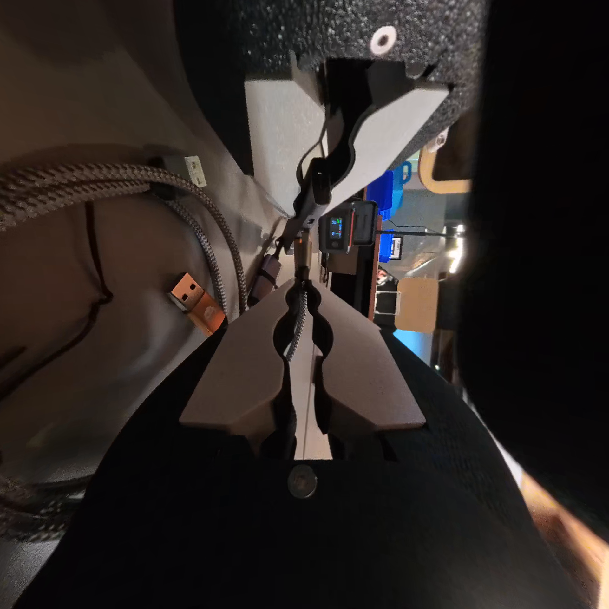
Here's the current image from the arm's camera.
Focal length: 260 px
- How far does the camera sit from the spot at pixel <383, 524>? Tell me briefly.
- About 1.7 in.
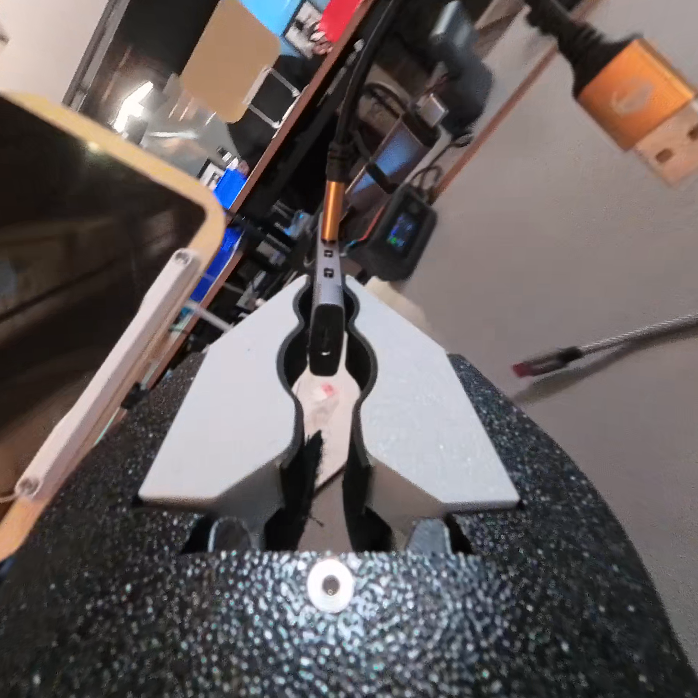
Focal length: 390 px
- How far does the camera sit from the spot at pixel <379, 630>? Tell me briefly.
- About 1.9 in.
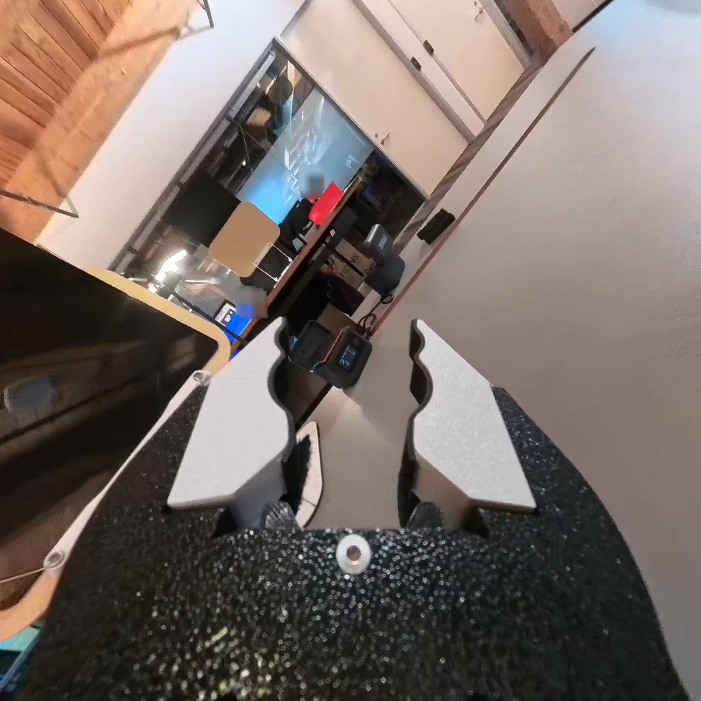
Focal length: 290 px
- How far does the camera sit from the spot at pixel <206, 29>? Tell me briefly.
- About 118.0 in.
